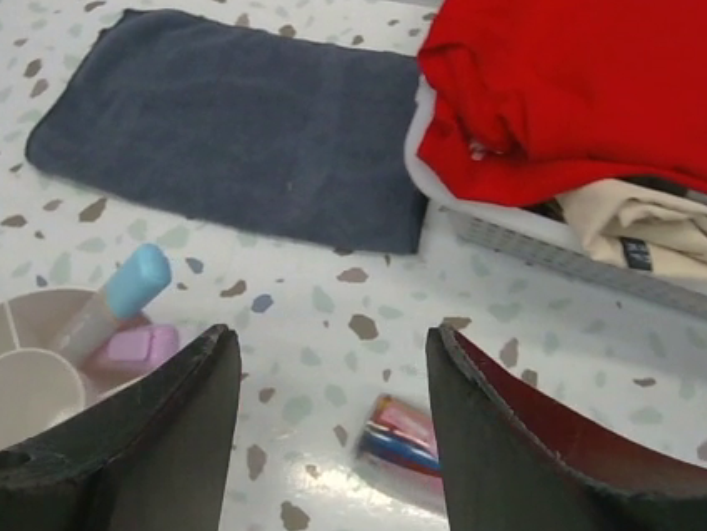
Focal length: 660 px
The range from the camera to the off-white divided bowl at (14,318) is 0.350 meters.
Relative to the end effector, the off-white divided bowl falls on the left.
